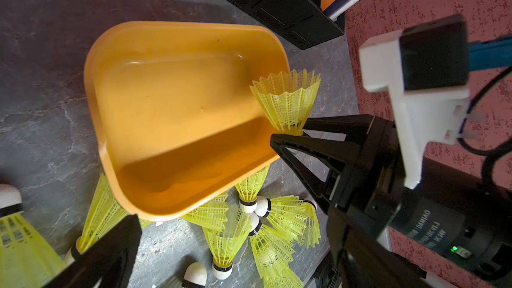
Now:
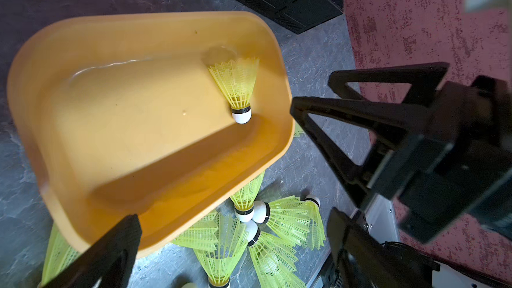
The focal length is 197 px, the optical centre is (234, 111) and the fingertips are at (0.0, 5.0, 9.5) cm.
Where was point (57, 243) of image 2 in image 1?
[100, 203]
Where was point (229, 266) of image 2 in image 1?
[234, 246]
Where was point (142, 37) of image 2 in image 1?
[177, 40]
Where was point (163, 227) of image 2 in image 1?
[180, 202]
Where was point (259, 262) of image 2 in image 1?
[259, 251]
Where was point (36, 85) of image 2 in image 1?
[99, 70]
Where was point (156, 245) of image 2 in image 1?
[175, 215]
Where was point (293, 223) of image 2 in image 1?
[292, 218]
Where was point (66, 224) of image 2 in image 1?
[116, 184]
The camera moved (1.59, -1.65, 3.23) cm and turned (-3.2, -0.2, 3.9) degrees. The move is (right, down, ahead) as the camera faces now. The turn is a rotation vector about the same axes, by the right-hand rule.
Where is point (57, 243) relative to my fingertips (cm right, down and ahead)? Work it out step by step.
Same point in image 1: (100, 203)
Lens distortion: small
With the camera's turn undone = (100, 203) rotated by (3.2, 0.2, -3.9) degrees = (110, 198)
Parallax in x = 110 - 57 = 53 px
Pixels from centre = 110 - 234 = -124 px
Depth = (focal length · move right - pixels from centre · move ahead) / parallax = (197 · 1.59 - (-124) · 3.23) / 53 = (313.23 - (-400.52)) / 53 = 713.75 / 53 = 13.5 cm
Right of the camera ≈ -12.2 cm
Down from the camera ≈ 8.5 cm
From the fingertips = (right, down, depth) - fingertips = (-12.2, 8.5, 13.5) - (0.0, 5.0, 9.5) = (-12.2, 3.5, 4.0) cm
Would the fingertips close on that exact spot? no
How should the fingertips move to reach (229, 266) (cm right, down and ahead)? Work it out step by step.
Same point in image 1: (234, 246)
Lens distortion: small
With the camera's turn undone = (234, 246) rotated by (3.2, 0.2, -3.9) degrees = (243, 230)
Parallax in y = 230 - 266 = -36 px
Pixels from centre = 230 - 111 = 119 px
Depth = (focal length · move down - pixels from centre · move ahead) / parallax = (197 · (-1.65) - 119 · 3.23) / (-36) = (-325.05 - 384.37) / (-36) = -709.42 / (-36) = 19.7 cm
Right of the camera ≈ -0.5 cm
Down from the camera ≈ 14.5 cm
From the fingertips = (right, down, depth) - fingertips = (-0.5, 14.5, 19.7) - (0.0, 5.0, 9.5) = (-0.5, 9.5, 10.2) cm
Would the fingertips close on that exact spot? no
